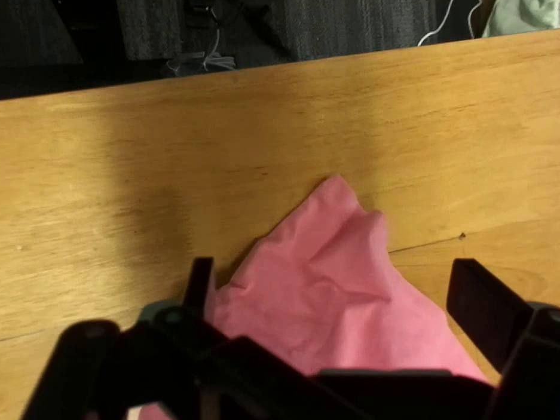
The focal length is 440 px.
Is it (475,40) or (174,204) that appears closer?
(174,204)

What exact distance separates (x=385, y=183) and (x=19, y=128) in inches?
9.66

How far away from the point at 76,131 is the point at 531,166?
0.333 m

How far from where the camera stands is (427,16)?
1361mm

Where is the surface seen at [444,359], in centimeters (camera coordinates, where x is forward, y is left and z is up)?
(32.9, -12.0, -10.9)

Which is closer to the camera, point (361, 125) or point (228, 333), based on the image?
point (228, 333)

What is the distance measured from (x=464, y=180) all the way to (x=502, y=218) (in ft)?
0.149

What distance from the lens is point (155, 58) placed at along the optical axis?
45.37 inches

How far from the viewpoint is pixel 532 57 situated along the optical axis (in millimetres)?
350

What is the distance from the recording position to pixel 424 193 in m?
0.332

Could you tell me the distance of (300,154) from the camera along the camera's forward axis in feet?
1.000

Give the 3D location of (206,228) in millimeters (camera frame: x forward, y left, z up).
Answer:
(290, 49, -12)

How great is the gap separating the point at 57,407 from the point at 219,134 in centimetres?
22.7

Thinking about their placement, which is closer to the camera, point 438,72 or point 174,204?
point 174,204

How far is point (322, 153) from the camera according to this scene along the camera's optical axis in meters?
0.309

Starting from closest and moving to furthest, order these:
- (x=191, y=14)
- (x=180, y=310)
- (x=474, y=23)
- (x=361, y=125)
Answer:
(x=180, y=310) < (x=361, y=125) < (x=191, y=14) < (x=474, y=23)

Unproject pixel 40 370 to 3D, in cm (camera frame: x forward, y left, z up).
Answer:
(26.5, 15.0, -10.1)

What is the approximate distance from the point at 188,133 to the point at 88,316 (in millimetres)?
134

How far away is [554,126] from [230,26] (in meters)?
1.020

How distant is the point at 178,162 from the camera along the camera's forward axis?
0.929 ft

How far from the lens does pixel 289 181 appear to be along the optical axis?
304 mm

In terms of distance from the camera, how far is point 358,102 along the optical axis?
31.5 centimetres

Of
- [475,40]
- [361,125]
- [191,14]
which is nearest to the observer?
[361,125]
